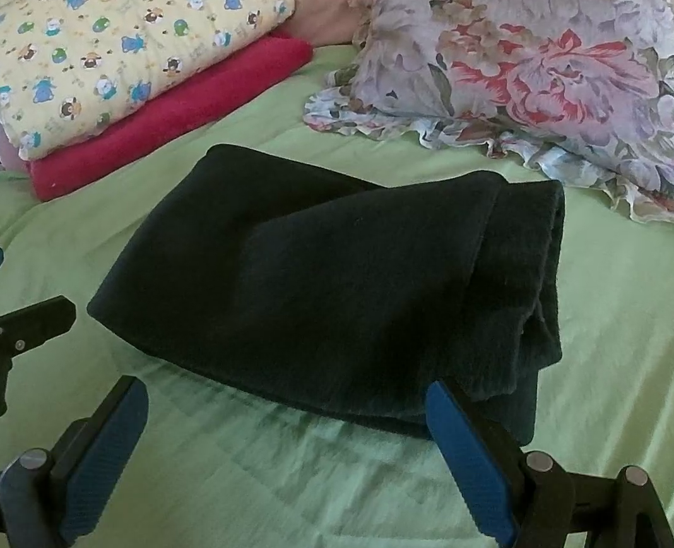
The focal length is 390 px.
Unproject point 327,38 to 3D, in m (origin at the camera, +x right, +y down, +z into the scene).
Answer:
(-0.004, -0.373, 0.538)

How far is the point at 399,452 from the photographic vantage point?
17.0 centimetres

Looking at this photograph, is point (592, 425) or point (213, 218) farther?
point (213, 218)

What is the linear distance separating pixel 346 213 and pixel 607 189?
23.7 centimetres

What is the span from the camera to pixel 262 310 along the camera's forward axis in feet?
0.55

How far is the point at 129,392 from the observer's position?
91 millimetres

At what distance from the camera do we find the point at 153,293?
19.0 centimetres

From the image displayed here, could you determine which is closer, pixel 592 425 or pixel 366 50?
pixel 592 425

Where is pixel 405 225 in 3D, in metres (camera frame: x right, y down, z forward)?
(0.030, -0.021, 0.165)

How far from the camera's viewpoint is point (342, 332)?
15.5cm

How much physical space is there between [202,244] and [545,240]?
6.68 inches

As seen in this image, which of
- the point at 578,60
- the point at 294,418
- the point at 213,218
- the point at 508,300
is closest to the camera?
the point at 508,300

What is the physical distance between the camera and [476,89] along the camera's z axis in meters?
0.31

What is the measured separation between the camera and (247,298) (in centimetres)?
17.2

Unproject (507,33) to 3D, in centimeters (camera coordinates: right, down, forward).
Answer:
(16.3, -21.5, 28.0)

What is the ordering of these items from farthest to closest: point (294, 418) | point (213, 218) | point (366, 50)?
1. point (366, 50)
2. point (213, 218)
3. point (294, 418)

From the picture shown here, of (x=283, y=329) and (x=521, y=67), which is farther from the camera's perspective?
(x=521, y=67)

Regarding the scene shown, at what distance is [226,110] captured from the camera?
0.49 metres

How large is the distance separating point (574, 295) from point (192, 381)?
0.24 m

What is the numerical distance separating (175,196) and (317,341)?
0.14m

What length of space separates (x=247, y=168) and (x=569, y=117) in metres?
0.27

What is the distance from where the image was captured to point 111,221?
0.34 metres
